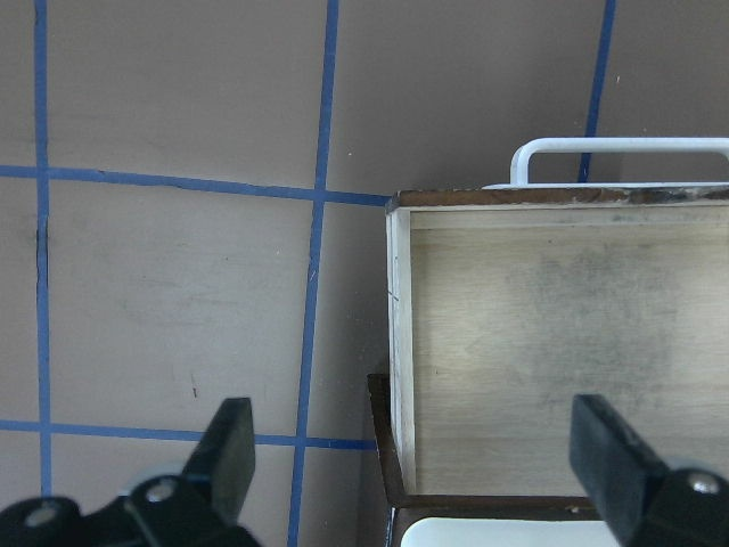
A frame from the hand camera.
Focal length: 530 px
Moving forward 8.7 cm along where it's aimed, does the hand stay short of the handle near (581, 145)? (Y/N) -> Y.
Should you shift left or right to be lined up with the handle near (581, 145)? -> Right.
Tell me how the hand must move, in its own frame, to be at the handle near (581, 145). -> Right 11.8 cm / up 8.0 cm / forward 20.7 cm.
